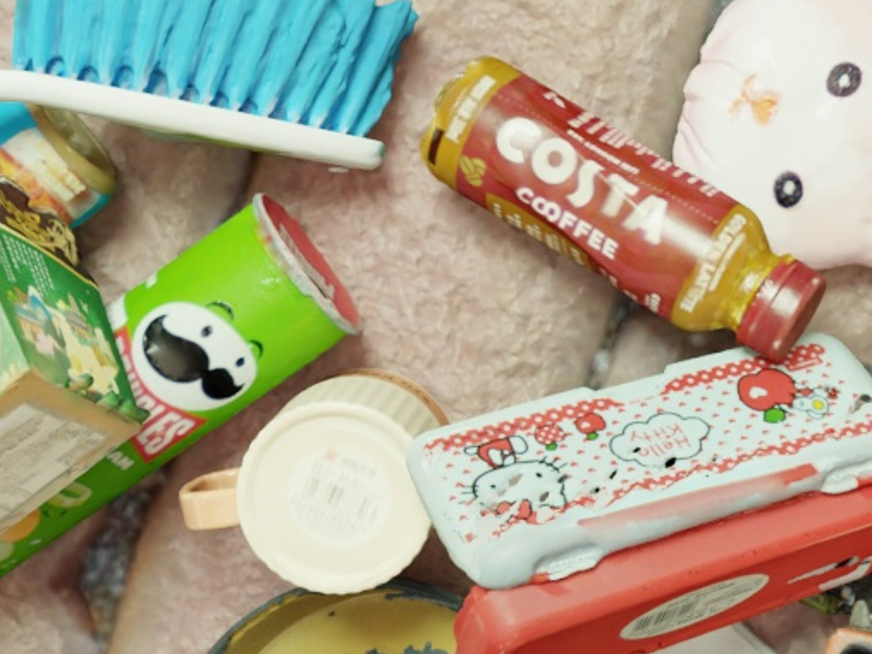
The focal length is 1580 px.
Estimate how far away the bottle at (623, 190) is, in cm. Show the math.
Edges: (437, 98), (807, 325)
True size ≈ 18.0 cm
Size in pixels = √((807 - 437)² + (325 - 98)²) = 434 px
Depth = focal length × true size / size in pixels = 1580 × 18.0 / 434 = 65.5 cm
